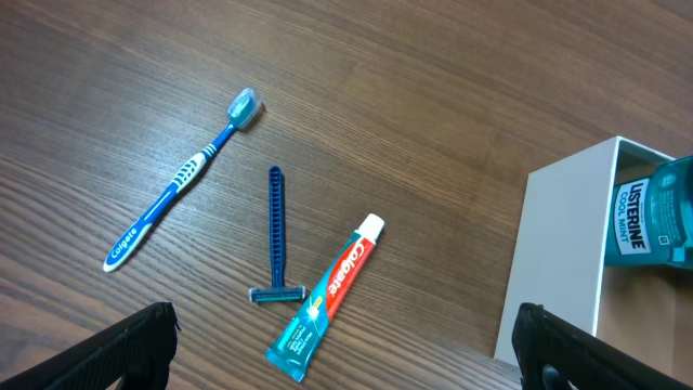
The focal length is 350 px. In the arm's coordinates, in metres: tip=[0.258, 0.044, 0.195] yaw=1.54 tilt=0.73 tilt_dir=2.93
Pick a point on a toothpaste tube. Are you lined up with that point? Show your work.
Toothpaste tube: at (324, 298)
Going straight down, the gripper lands at: (305, 299)
Offset right in the image ≈ 0.014 m
Offset up in the image ≈ 0.000 m
Image right, in the arm's axes = (cos(yaw), sin(yaw)) = (cos(1.54), sin(1.54)) = (0.031, 1.000)
Image up, in the arm's axes = (-sin(yaw), cos(yaw)) = (-1.000, 0.031)
Move = offset right · image right + offset up · image up = 0.014 · (0.031, 1.000) + 0.000 · (-1.000, 0.031) = (0.000, 0.014) m
New position = tip + move = (0.258, 0.044) + (0.000, 0.014) = (0.258, 0.058) m
Distance to move = √(0.000² + 0.014²) = 0.014 m
Lined up (within 0.02 m)? 0.014 < 0.02, so yes
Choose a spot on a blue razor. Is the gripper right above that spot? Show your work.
Blue razor: at (275, 238)
Going straight down, the gripper lands at: (305, 299)
Offset right in the image ≈ -0.027 m
Offset up in the image ≈ 0.048 m
Image right, in the arm's axes = (cos(yaw), sin(yaw)) = (cos(1.54), sin(1.54)) = (0.031, 1.000)
Image up, in the arm's axes = (-sin(yaw), cos(yaw)) = (-1.000, 0.031)
Move = offset right · image right + offset up · image up = -0.027 · (0.031, 1.000) + 0.048 · (-1.000, 0.031) = (-0.049, -0.026) m
New position = tip + move = (0.258, 0.044) + (-0.049, -0.026) = (0.209, 0.018) m
Distance to move = √((-0.049)² + (-0.026)²) = 0.055 m
Lined up (within 0.02 m)? 0.055 ≥ 0.02, so no
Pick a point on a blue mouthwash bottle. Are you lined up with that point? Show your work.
Blue mouthwash bottle: at (655, 211)
Going straight down, the gripper lands at: (305, 299)
Offset right in the image ≈ 0.236 m
Offset up in the image ≈ 0.062 m
Image right, in the arm's axes = (cos(yaw), sin(yaw)) = (cos(1.54), sin(1.54)) = (0.031, 1.000)
Image up, in the arm's axes = (-sin(yaw), cos(yaw)) = (-1.000, 0.031)
Move = offset right · image right + offset up · image up = 0.236 · (0.031, 1.000) + 0.062 · (-1.000, 0.031) = (-0.055, 0.238) m
New position = tip + move = (0.258, 0.044) + (-0.055, 0.238) = (0.203, 0.282) m
Distance to move = √((-0.055)² + 0.238²) = 0.244 m
Lined up (within 0.02 m)? 0.244 ≥ 0.02, so no
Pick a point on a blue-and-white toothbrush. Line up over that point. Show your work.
Blue-and-white toothbrush: at (178, 178)
Going straight down, the gripper lands at: (305, 299)
Offset right in the image ≈ -0.109 m
Offset up in the image ≈ 0.094 m
Image right, in the arm's axes = (cos(yaw), sin(yaw)) = (cos(1.54), sin(1.54)) = (0.031, 1.000)
Image up, in the arm's axes = (-sin(yaw), cos(yaw)) = (-1.000, 0.031)
Move = offset right · image right + offset up · image up = -0.109 · (0.031, 1.000) + 0.094 · (-1.000, 0.031) = (-0.097, -0.106) m
New position = tip + move = (0.258, 0.044) + (-0.097, -0.106) = (0.161, -0.062) m
Distance to move = √((-0.097)² + (-0.106)²) = 0.144 m
Lined up already (within 0.02 m)? 0.144 ≥ 0.02, so no
